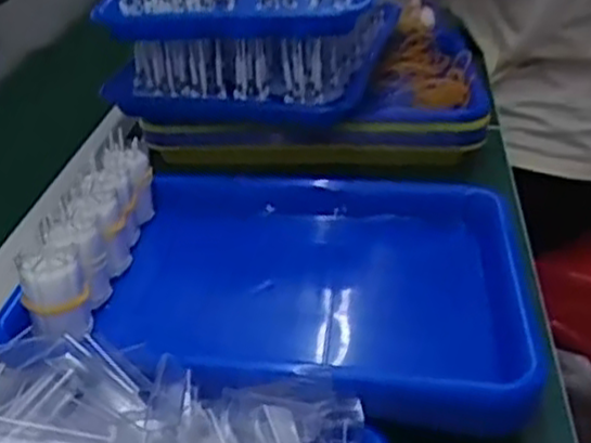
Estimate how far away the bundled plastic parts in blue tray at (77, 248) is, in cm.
57.8
